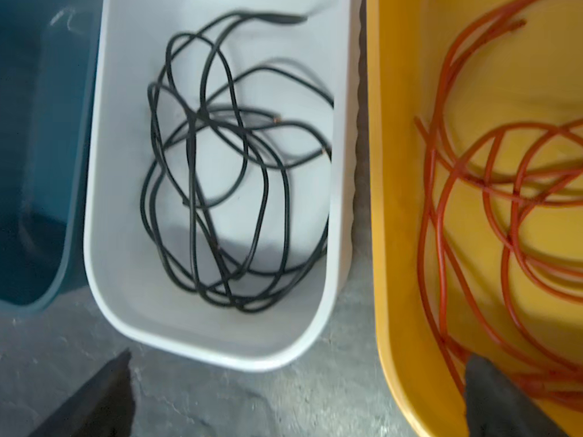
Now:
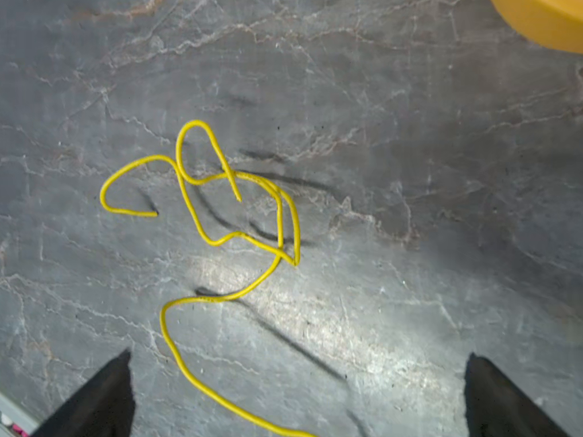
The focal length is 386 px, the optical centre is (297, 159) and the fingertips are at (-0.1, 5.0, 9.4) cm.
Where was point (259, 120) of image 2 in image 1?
[264, 411]
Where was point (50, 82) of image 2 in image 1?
[94, 358]
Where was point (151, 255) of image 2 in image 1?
out of view
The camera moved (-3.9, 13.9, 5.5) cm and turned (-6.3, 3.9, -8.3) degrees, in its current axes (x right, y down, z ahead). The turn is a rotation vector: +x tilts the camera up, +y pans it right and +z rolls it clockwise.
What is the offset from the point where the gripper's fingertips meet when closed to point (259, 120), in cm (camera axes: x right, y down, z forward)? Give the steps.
Same point in image 1: (264, 411)
Lens distortion: small, but non-square pixels can throw off triangulation
Depth ≈ 20.7 cm
Right of the camera = (x − centre x) × depth / focal length = (259 − 297) × 20.7 / 386 = -2.0 cm
Down from the camera = (y − centre y) × depth / focal length = (120 − 159) × 20.7 / 386 = -2.1 cm
Offset = (right, down, depth) − fingertips = (-2.0, -2.1, 20.7) − (-0.1, 5.0, 9.4) = (-1.9, -7.1, 11.3) cm
Between the fingers? no
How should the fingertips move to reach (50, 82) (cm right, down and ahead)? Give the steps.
Same point in image 1: (94, 358)
Lens distortion: small, but non-square pixels can throw off triangulation
Depth ≈ 26.0 cm
Right of the camera ≈ -16.7 cm
Down from the camera ≈ -4.8 cm
Offset = (right, down, depth) − fingertips = (-16.7, -4.8, 26.0) − (-0.1, 5.0, 9.4) = (-16.6, -9.8, 16.6) cm
Between the fingers? no
